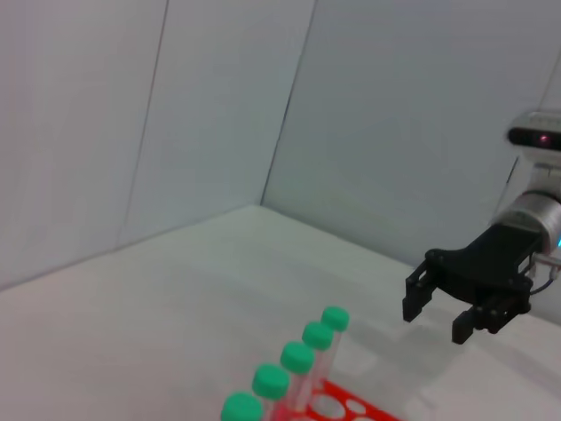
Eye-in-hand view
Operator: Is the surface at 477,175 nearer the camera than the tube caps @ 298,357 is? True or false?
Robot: False
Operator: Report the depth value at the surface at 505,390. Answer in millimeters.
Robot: 605mm
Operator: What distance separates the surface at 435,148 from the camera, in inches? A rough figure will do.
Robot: 34in
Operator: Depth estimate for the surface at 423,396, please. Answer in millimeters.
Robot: 547mm
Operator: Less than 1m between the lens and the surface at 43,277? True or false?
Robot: True
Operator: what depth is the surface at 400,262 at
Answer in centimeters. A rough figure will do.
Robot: 92cm
